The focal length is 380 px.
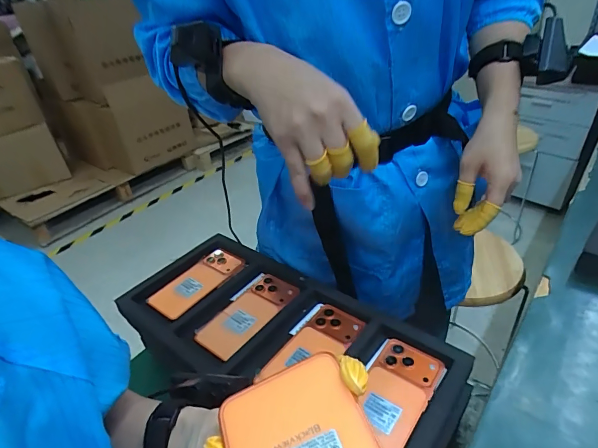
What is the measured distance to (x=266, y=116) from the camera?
0.319 metres

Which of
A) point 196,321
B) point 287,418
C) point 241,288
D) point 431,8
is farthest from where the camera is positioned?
point 241,288

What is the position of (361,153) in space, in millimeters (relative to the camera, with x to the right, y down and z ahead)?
(55, -62, 335)

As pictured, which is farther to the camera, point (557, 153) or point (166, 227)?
point (166, 227)

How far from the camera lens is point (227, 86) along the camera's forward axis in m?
0.366

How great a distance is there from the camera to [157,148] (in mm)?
1917

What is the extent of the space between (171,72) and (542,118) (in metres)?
1.528

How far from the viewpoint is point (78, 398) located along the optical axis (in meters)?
0.224

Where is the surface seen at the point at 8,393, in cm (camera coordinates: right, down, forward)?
(-14.7, 8.6, 19.3)

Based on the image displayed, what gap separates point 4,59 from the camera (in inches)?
62.67

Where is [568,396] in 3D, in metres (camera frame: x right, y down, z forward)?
(0.240, 0.153, 0.338)

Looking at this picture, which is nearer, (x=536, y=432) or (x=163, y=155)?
(x=536, y=432)

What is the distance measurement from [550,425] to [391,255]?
27.4cm

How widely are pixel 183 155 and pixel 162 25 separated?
174.2 centimetres

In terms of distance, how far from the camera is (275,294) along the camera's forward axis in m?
0.600

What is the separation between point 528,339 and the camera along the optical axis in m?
0.390

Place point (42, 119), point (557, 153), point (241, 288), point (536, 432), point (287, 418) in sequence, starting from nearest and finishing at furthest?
point (287, 418) < point (536, 432) < point (241, 288) < point (557, 153) < point (42, 119)

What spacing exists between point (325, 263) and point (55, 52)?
5.474 feet

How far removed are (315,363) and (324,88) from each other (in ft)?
0.699

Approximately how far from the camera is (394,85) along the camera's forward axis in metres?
0.418

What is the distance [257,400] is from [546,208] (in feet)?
5.584

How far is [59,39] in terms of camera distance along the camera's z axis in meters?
1.570

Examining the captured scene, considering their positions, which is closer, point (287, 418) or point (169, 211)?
point (287, 418)
